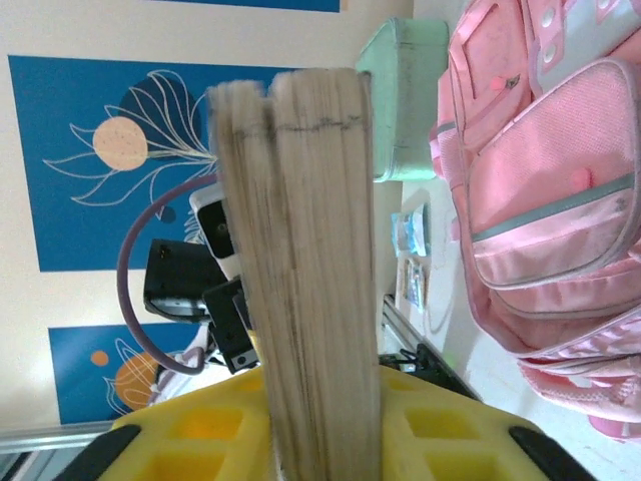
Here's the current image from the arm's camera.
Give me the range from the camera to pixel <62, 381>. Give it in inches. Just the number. 33.9
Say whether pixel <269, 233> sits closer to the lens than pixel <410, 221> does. yes
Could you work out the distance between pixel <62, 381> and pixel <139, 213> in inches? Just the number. 16.6
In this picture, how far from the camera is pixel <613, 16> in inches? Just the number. 10.2
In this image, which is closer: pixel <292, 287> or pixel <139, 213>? pixel <292, 287>
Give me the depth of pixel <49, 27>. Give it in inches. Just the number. 28.1
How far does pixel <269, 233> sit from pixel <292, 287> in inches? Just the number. 0.4
